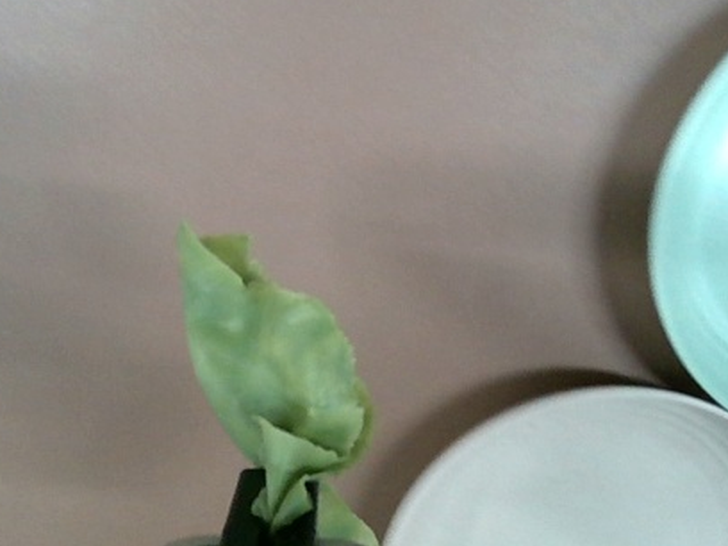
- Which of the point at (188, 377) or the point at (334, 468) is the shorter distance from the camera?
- The point at (334, 468)
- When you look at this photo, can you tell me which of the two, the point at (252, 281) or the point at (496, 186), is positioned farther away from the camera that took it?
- The point at (496, 186)
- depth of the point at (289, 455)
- 0.143 meters
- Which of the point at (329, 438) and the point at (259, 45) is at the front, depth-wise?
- The point at (329, 438)
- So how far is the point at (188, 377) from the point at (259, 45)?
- 0.146 meters
